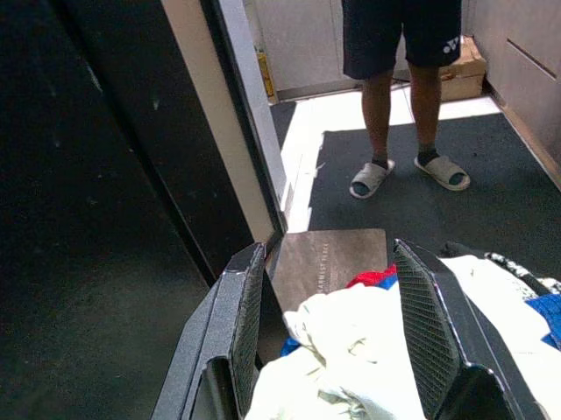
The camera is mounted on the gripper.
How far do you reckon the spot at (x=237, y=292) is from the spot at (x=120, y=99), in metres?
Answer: Approximately 0.173 metres.
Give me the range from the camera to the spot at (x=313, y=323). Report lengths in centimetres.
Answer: Approximately 28.7 centimetres.
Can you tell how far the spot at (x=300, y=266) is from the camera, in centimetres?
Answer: Approximately 115.8 centimetres.
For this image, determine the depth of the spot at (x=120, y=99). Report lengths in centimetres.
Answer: Approximately 20.8 centimetres.
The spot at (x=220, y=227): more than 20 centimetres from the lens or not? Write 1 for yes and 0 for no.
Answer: 1
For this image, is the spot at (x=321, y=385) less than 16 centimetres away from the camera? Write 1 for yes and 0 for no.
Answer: 0
